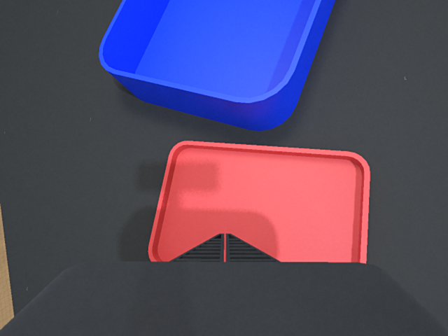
From the camera's point of view, is the bin near (217, 55) or the tray near (264, 202) farther away? Tell me briefly. The more distant is the bin.
point (39, 288) or point (27, 186) nearer to camera
Tell me briefly. Should be point (39, 288).
What's the range from the camera to point (107, 194)? Round it. Tell me briefly. That's 28 cm.
Estimate how far from the lens point (74, 136) is. Round it. Tell me briefly. Point (74, 136) sits about 32 cm away.
